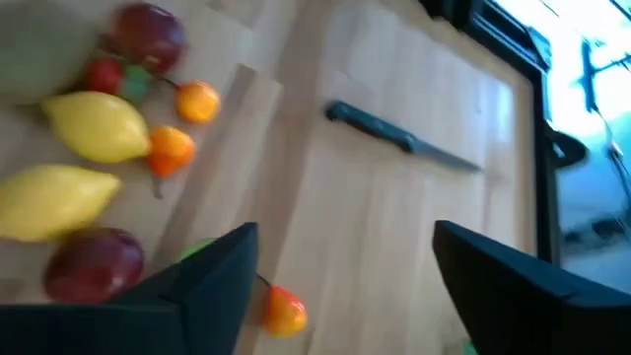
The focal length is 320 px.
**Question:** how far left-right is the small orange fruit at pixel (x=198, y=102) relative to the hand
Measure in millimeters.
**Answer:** left by 102 millimeters

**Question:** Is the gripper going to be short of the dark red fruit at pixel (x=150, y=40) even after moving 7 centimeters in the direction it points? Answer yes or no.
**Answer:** yes

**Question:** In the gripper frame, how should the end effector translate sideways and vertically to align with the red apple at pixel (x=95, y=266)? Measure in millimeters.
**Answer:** left by 131 millimeters, down by 47 millimeters

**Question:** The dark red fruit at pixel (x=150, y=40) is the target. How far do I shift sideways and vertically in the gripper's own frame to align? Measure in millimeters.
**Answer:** left by 126 millimeters, up by 67 millimeters

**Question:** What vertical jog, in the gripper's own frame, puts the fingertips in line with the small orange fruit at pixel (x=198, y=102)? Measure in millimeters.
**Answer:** up by 26 millimeters

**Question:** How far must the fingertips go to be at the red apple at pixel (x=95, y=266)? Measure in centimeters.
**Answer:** about 14.6 centimeters

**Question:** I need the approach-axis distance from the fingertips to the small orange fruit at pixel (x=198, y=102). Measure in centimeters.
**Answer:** about 14.2 centimeters

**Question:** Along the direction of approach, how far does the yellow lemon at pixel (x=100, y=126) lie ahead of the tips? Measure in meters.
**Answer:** about 0.091 meters

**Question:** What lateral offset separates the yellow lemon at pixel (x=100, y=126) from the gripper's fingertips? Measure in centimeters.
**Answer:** left by 14.3 centimeters

